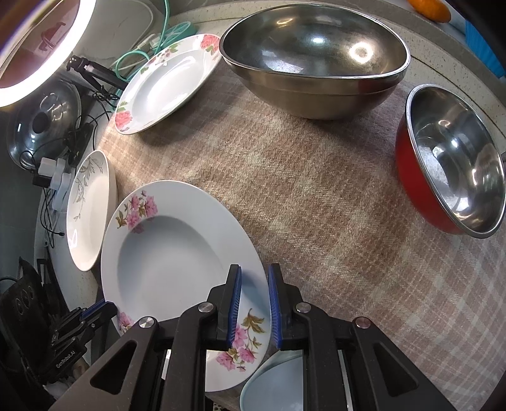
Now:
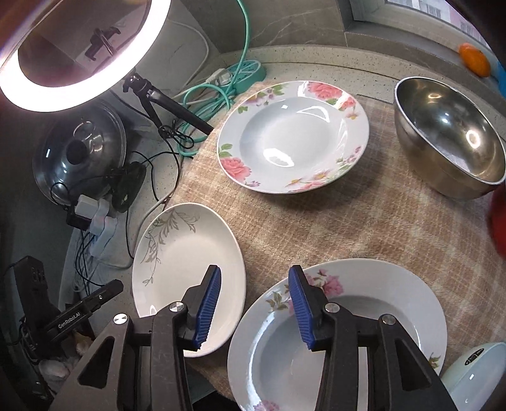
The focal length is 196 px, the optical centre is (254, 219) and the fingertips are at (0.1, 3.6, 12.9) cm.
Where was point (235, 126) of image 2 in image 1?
[135, 85]
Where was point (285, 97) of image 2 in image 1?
[178, 52]
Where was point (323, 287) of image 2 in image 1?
[144, 206]
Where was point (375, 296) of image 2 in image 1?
[181, 218]
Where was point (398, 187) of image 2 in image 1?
[247, 114]
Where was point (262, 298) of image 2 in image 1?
[113, 217]
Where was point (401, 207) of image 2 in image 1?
[240, 134]
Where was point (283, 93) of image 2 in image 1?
[177, 49]
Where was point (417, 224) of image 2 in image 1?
[255, 150]
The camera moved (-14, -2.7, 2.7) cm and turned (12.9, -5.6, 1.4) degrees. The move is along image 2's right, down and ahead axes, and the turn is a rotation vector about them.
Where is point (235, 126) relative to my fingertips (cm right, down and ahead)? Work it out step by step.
Same point in image 1: (135, 85)
Lens distortion: too large to triangulate
Depth ≈ 23.8 cm
Right of the camera ≈ -2.5 cm
Down from the camera ≈ -12.4 cm
Offset = (right, down, depth) − fingertips = (-2.5, -12.4, 23.8) − (0.1, 3.6, 12.9) = (-2.6, -16.0, 10.9) cm
Between the fingers? no
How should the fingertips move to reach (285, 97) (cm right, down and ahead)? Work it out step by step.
Same point in image 1: (178, 52)
Lens distortion: too large to triangulate
Depth ≈ 22.8 cm
Right of the camera ≈ 4.3 cm
Down from the camera ≈ -16.8 cm
Offset = (right, down, depth) − fingertips = (4.3, -16.8, 22.8) − (0.1, 3.6, 12.9) = (4.2, -20.4, 9.9) cm
Between the fingers? no
